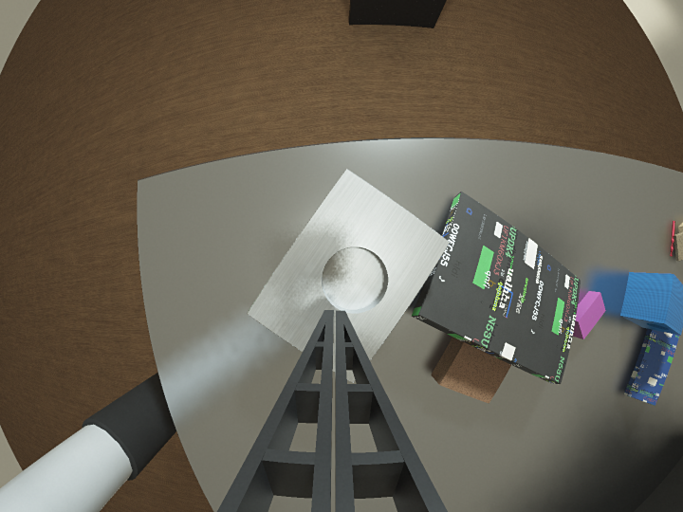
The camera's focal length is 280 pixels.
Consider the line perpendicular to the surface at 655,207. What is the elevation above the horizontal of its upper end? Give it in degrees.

Approximately 90°

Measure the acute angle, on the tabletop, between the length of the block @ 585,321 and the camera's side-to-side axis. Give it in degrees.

Approximately 34°

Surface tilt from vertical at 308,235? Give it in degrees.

Approximately 90°

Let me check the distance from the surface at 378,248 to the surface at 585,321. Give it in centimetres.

Approximately 25 cm

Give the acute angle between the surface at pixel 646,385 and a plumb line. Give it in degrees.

Approximately 64°

